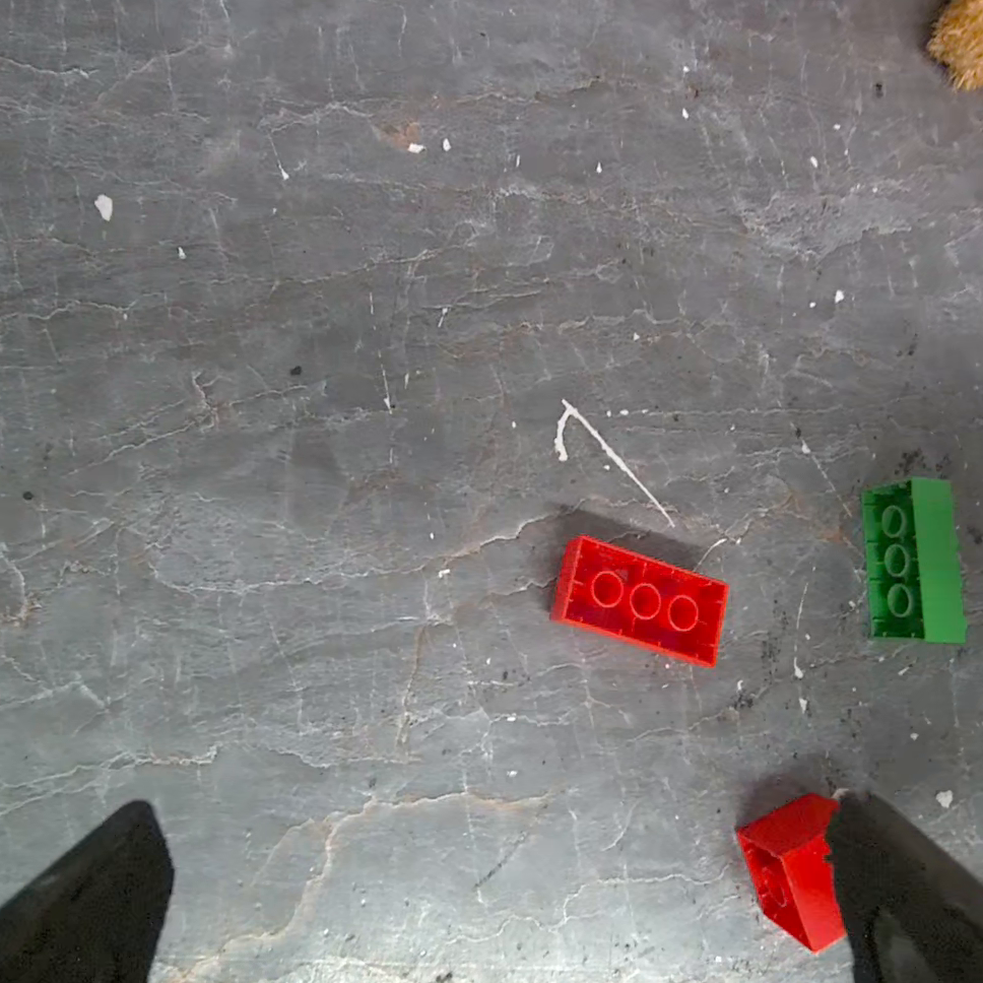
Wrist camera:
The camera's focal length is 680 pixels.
Is the green brick at column 907, row 512 less than 20 centimetres from where the fingers end? no
What's the z-distance of the lego at column 623, row 593 from the camera? 26.2 centimetres
Is the lego at column 623, row 593 leftward or rightward of the gripper? right
